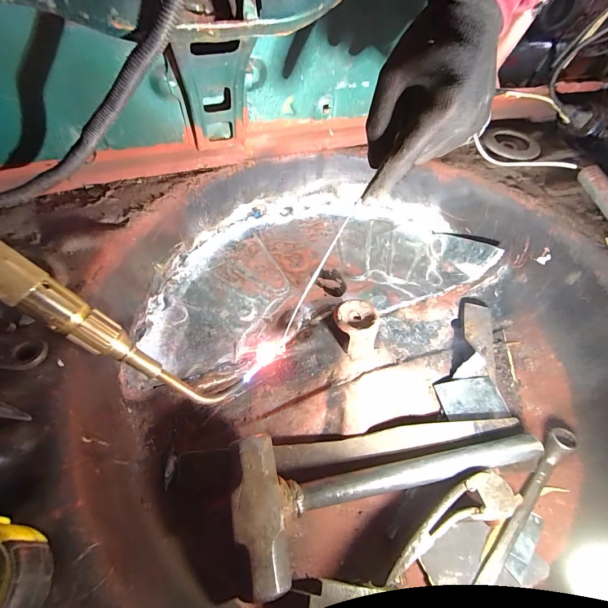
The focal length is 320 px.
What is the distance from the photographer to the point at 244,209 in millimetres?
536

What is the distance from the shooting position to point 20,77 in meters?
0.299

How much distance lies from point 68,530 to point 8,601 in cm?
5.1

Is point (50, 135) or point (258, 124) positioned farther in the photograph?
point (258, 124)

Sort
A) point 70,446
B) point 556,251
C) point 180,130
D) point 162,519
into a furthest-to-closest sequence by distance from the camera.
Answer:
point 556,251, point 180,130, point 162,519, point 70,446

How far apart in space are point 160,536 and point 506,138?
720 mm

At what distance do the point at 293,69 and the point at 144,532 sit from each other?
1.665ft

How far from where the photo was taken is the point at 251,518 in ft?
0.951

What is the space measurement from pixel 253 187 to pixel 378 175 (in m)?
0.282

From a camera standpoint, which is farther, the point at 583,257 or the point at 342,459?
the point at 583,257

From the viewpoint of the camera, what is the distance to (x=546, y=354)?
18.13 inches

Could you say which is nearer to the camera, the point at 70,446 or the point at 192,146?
the point at 70,446

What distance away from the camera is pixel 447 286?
512 millimetres

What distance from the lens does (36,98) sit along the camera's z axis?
31.7 centimetres

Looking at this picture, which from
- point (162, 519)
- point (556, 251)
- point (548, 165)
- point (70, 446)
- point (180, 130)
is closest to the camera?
point (70, 446)

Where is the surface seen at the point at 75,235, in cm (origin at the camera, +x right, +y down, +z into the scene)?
(-25.9, -7.8, 36.4)

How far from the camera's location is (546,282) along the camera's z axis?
18.46 inches

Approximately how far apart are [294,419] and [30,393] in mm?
258

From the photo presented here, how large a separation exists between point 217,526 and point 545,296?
521 mm

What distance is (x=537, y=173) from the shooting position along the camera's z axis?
1.625 feet

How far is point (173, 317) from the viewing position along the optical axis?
458 millimetres

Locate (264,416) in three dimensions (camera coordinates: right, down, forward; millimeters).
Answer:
(-49, 141, 400)

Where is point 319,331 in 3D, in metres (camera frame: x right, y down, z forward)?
(0.021, 0.038, 0.443)
